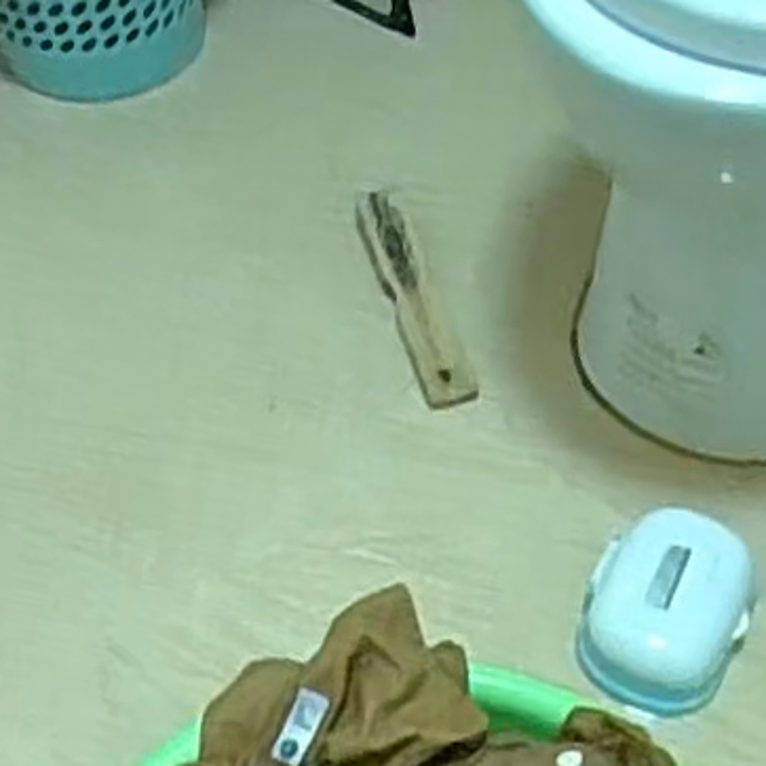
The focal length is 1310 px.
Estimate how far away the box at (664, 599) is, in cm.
82.6
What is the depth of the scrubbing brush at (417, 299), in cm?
102.0
